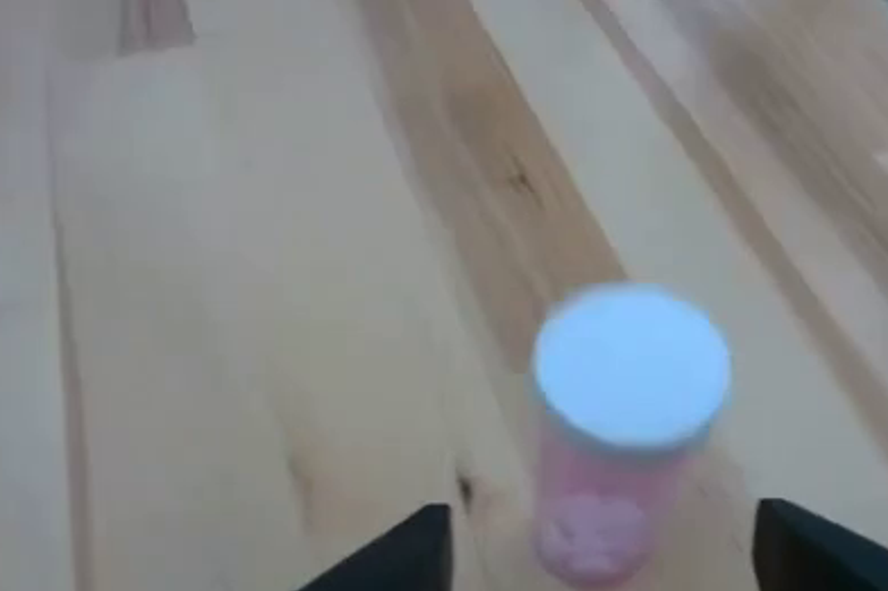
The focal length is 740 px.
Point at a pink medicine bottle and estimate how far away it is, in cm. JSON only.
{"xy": [630, 354], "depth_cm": 10.0}
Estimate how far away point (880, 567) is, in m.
0.08
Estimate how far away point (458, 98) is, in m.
0.22
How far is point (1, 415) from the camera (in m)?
0.16
